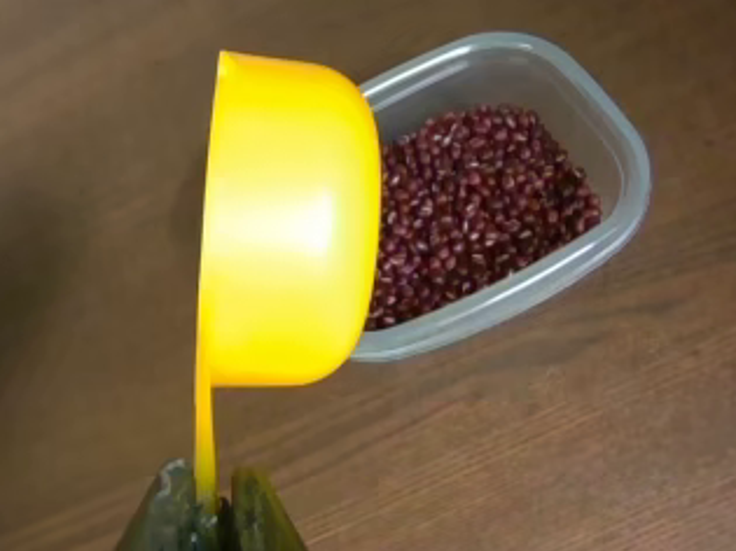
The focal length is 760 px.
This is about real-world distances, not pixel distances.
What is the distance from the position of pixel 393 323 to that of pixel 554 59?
134 mm

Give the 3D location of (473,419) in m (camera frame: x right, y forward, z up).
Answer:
(0.045, 0.368, -0.065)

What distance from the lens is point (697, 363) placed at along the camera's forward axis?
369 millimetres

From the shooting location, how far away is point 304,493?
14.18 inches

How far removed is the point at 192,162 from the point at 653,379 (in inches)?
10.23

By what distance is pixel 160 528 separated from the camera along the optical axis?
0.073 metres

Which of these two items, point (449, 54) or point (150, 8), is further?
point (150, 8)

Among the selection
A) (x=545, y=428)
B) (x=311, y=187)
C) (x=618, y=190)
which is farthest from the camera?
(x=545, y=428)

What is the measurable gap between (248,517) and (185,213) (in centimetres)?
36.1

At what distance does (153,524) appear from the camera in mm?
74

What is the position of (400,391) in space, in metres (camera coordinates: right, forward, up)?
(0.013, 0.374, -0.054)

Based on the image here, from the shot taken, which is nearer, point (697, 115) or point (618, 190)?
point (618, 190)

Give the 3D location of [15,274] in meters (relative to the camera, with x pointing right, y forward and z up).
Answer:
(-0.206, 0.416, 0.000)

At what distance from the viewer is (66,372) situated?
39.2 cm

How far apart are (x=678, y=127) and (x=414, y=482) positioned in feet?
0.728

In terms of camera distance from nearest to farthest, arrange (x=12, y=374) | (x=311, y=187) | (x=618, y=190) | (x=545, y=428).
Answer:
(x=311, y=187), (x=618, y=190), (x=545, y=428), (x=12, y=374)

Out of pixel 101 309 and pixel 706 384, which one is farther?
pixel 101 309

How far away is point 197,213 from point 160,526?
1.183ft

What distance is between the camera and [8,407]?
387 millimetres

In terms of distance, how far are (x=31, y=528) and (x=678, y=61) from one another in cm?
41.1

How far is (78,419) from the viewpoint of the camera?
1.251 feet

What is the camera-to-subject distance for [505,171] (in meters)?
0.364

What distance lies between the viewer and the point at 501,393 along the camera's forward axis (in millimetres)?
370
